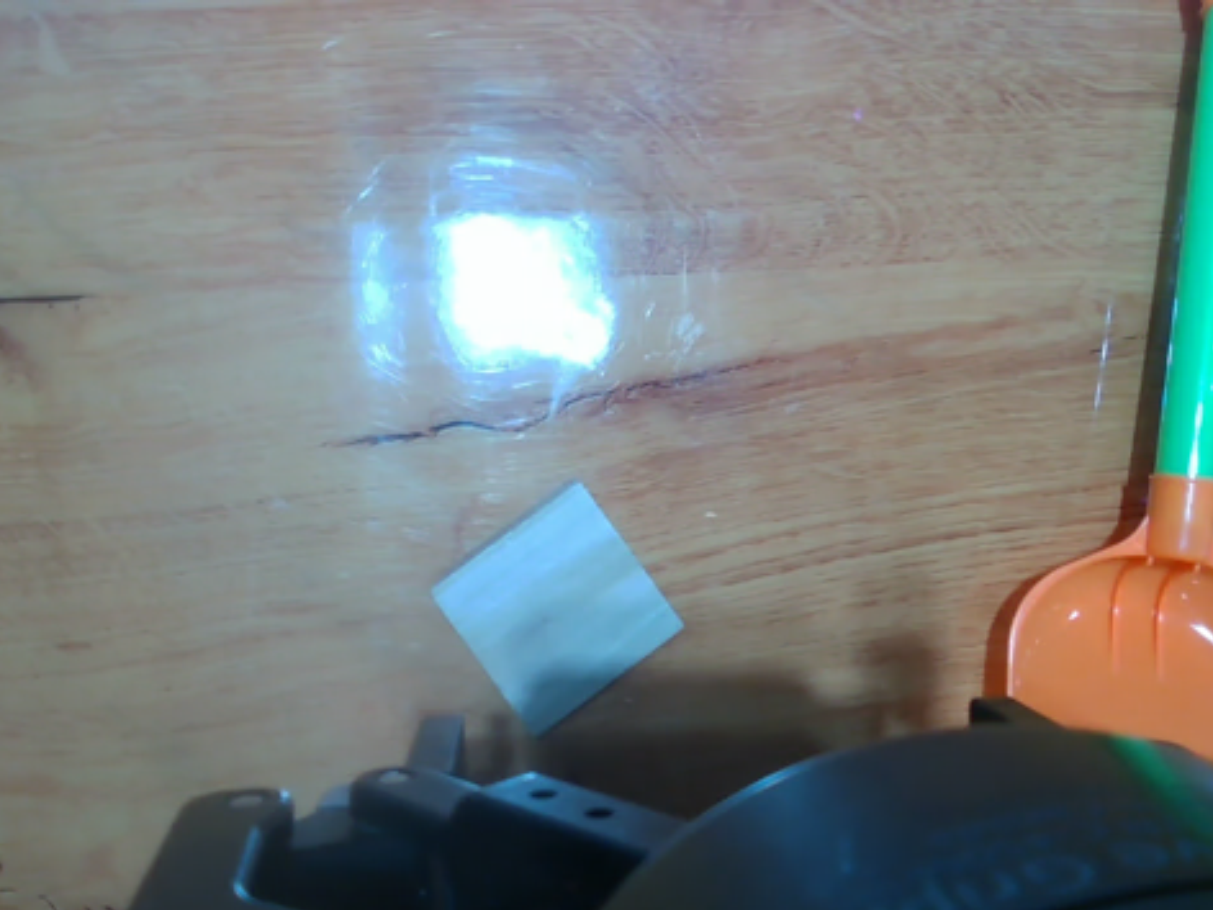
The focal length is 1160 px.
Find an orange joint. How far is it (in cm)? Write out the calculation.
Pixel: (1183, 505)
Endpoints: (1179, 558), (1186, 479)
Apparent size = sqrt((1186 - 1179)^2 + (558 - 479)^2) = 79 px
True size: about 2.7 cm
Distance = focal length * true size / apparent size = 1160 * 2.7 / 79 = 39.6 cm
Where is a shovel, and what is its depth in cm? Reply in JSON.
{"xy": [1160, 646], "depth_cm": 41.9}
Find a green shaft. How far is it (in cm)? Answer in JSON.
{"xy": [1211, 230], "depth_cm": 39.7}
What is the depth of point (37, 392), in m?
0.43
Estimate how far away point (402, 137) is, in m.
0.43
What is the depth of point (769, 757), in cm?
42.8
